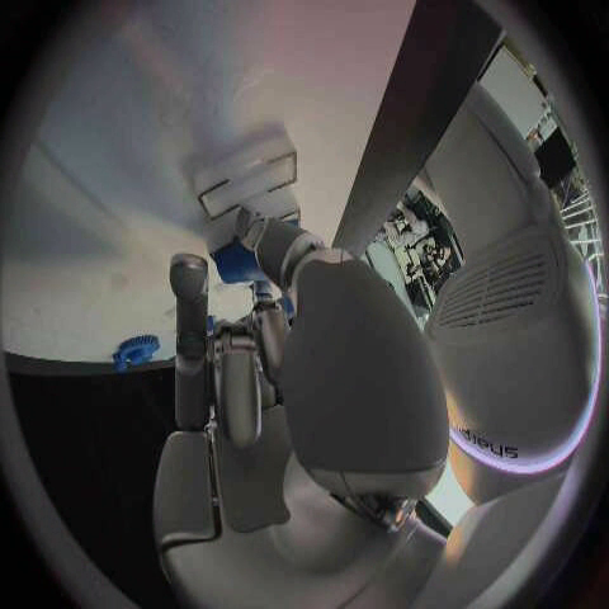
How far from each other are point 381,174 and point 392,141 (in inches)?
1.47

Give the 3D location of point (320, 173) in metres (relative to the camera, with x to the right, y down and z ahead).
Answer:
(0.015, -0.081, 0.116)

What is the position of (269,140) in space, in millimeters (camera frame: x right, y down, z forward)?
(-17, -73, 77)

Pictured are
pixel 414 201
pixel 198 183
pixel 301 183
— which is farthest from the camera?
pixel 414 201

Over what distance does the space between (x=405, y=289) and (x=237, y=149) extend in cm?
271.8

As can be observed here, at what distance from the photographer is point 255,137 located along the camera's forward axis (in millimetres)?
72

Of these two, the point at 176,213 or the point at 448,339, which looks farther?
the point at 448,339

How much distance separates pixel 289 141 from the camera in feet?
0.269

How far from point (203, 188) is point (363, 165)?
13.0 centimetres

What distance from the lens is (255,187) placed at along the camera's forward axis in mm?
87

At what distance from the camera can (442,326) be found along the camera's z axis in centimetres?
17.9

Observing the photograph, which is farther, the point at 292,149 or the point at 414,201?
the point at 414,201

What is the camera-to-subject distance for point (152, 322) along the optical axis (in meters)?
0.162

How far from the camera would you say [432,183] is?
0.720 feet

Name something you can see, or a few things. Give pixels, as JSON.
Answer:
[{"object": "board", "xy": [127, 190]}]

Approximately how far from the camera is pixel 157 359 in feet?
0.949

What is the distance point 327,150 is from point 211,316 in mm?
219

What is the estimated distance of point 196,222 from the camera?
9.7 cm
